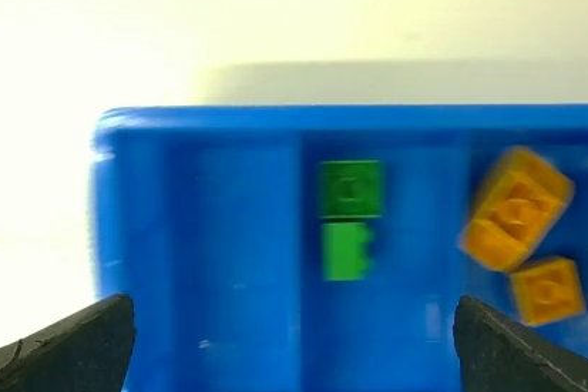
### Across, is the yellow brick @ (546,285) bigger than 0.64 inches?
yes

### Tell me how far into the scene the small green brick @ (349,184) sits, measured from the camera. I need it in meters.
0.312 meters

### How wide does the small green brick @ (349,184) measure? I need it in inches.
1.3 inches

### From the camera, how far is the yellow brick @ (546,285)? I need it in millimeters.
318 millimeters

